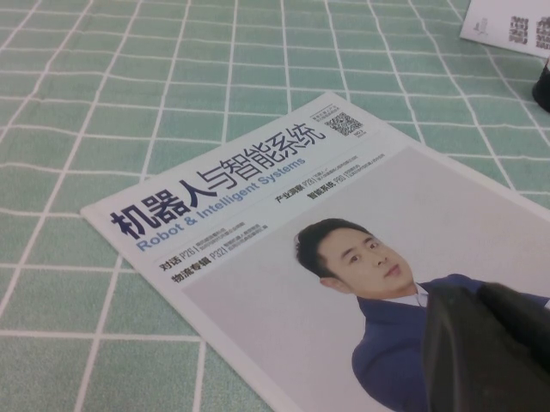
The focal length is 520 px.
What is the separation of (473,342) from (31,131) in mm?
359

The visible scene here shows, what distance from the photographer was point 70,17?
0.52m

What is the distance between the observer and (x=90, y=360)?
0.24m

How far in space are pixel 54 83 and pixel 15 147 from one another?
89mm

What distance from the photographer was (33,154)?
0.35 m

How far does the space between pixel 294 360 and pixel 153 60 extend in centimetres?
32.0

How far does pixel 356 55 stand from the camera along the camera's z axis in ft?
1.63

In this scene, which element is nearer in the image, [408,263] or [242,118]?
[408,263]

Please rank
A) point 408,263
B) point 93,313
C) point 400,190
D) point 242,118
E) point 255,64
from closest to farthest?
point 93,313
point 408,263
point 400,190
point 242,118
point 255,64

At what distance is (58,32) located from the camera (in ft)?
1.62

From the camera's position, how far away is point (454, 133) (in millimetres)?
405

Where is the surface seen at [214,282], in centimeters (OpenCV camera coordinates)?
(-3.0, 3.8, 27.9)

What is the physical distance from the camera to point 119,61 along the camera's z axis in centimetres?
45.9

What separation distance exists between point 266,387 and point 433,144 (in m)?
0.24

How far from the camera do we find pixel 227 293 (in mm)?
274

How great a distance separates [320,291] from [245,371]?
6.2 centimetres

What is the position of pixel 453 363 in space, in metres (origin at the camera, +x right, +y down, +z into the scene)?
(0.032, 0.026, 0.092)

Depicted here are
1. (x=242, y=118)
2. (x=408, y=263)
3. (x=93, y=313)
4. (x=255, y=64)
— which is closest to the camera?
(x=93, y=313)

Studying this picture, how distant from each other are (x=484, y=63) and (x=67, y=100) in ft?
1.24

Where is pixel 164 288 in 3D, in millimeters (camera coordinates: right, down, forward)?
(-55, 40, 274)

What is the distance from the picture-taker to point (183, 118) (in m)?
0.40

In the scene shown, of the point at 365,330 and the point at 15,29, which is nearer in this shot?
the point at 365,330

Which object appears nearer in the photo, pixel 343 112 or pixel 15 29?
pixel 343 112
